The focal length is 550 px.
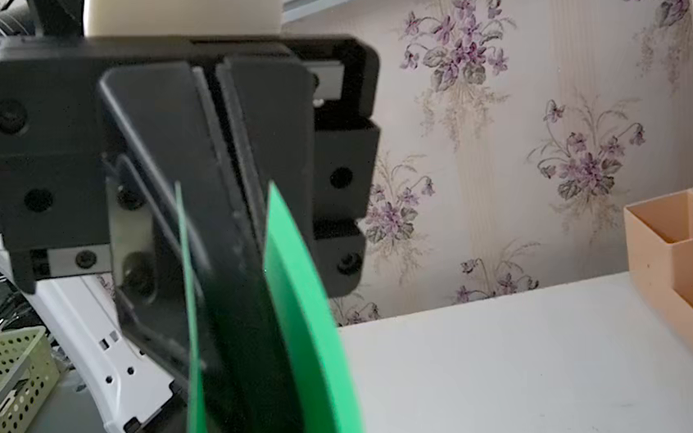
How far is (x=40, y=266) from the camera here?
0.443ft

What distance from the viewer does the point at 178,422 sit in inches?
17.23

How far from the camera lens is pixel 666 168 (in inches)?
28.80

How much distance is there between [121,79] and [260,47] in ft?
0.113

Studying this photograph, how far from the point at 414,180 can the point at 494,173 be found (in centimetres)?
9.3

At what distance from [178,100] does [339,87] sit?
2.13 inches

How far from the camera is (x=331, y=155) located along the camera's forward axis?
147 mm

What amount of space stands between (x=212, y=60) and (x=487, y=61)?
59.9 cm

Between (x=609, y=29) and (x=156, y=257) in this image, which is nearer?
(x=156, y=257)

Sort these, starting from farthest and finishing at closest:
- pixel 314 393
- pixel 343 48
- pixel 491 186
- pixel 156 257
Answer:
1. pixel 491 186
2. pixel 343 48
3. pixel 156 257
4. pixel 314 393

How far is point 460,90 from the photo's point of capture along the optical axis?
683mm

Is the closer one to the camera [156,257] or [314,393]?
[314,393]

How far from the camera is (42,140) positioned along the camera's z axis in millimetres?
116

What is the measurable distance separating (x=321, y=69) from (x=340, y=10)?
527mm

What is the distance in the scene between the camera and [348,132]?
14.7 centimetres

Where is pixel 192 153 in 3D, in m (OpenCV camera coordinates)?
(-0.028, -0.011, 0.097)

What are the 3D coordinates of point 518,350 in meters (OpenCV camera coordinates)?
(0.176, 0.134, 0.639)

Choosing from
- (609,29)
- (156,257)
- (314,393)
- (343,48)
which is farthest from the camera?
(609,29)

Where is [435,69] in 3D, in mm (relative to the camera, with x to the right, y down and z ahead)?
(95, -158, 672)

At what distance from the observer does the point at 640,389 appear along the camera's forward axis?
566 millimetres

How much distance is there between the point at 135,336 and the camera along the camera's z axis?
0.122 meters

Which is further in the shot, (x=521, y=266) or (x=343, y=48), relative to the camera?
(x=521, y=266)

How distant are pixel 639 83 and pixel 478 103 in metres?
0.168
